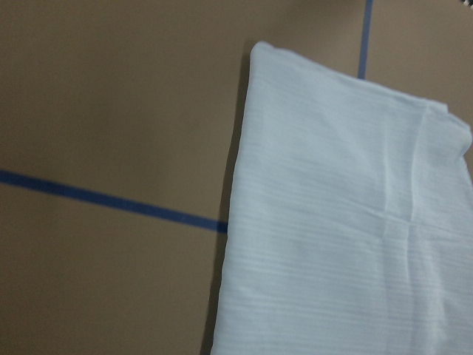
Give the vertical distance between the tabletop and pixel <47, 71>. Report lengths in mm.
Pixel <47, 71> is 0 millimeters above the tabletop.

